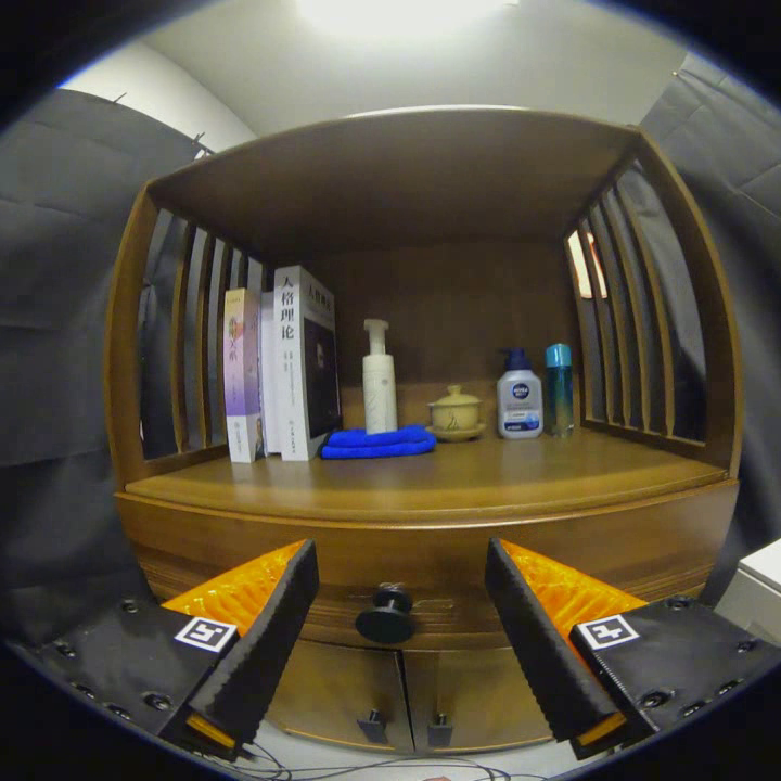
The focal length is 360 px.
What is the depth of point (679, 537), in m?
0.190
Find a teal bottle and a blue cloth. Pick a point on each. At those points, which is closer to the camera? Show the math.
Teal bottle: pixel (560, 354), depth ≈ 46.0 cm
Blue cloth: pixel (411, 440), depth ≈ 41.6 cm
Depths: 41.6 < 46.0
Closer to the camera: blue cloth
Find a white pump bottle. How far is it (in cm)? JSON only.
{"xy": [378, 365], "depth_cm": 47.6}
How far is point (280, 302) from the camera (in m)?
0.399
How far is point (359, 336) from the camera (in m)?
0.584
